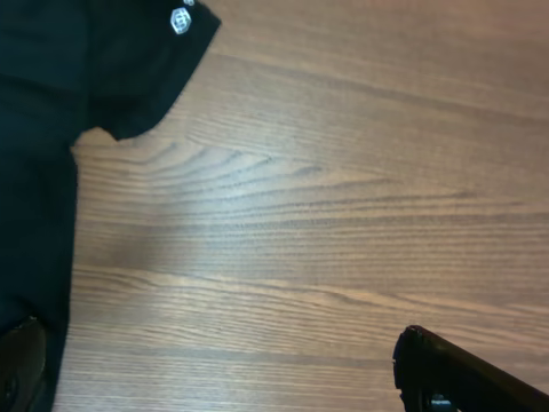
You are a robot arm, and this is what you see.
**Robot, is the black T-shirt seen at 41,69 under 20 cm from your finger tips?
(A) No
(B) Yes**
(A) No

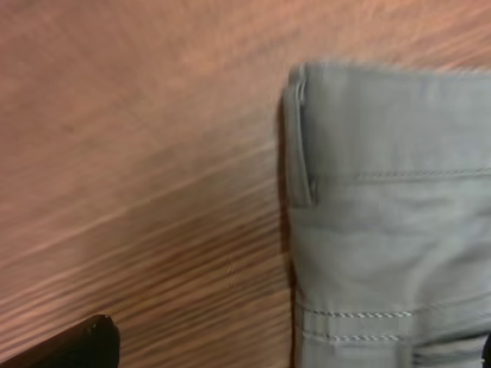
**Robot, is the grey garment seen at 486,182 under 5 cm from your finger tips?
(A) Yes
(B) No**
(B) No

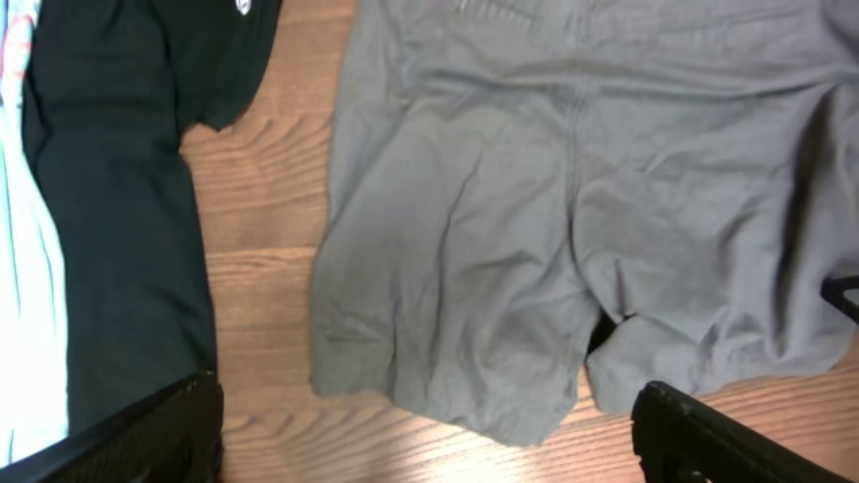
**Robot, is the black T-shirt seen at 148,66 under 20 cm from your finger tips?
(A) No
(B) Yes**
(A) No

